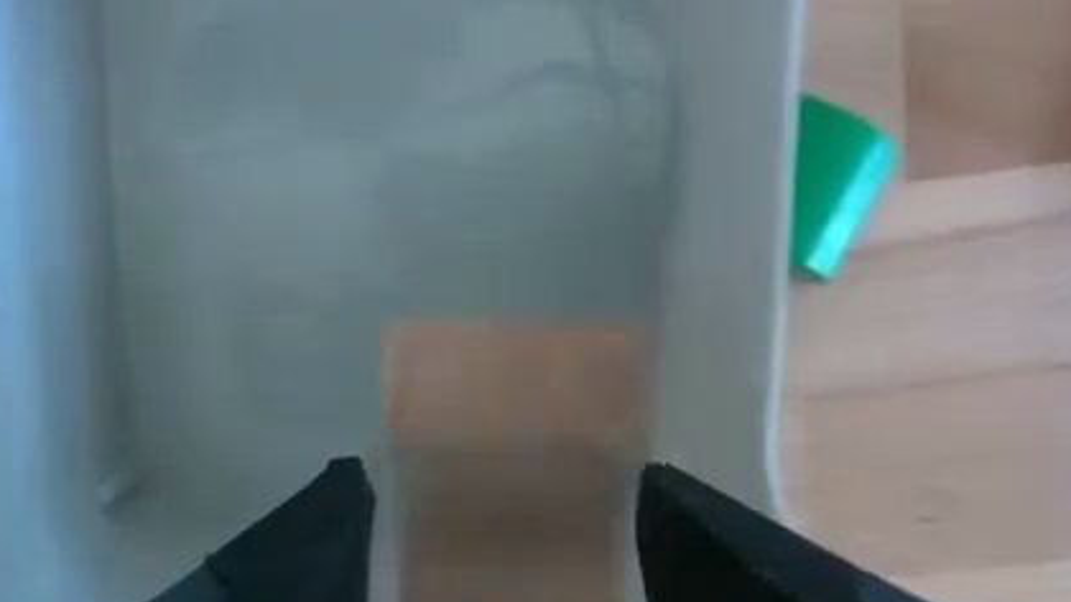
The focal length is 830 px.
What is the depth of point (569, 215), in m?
0.185
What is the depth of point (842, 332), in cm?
19.1
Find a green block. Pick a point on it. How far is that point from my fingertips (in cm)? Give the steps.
Where the fingertips would meet: pixel (505, 511), depth ≈ 11.0 cm
Green block: pixel (847, 156), depth ≈ 16.9 cm
Forward = object depth − fingertip depth = 16.9 − 11.0 = 5.9 cm
Right of the fingertips ≈ 7.6 cm
Down from the fingertips ≈ -6.2 cm
Total distance = √(forward² + right² + down²) = √(5.9² + 7.6² + (-6.2)²) = 11.4 cm
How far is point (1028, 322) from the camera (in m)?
0.190
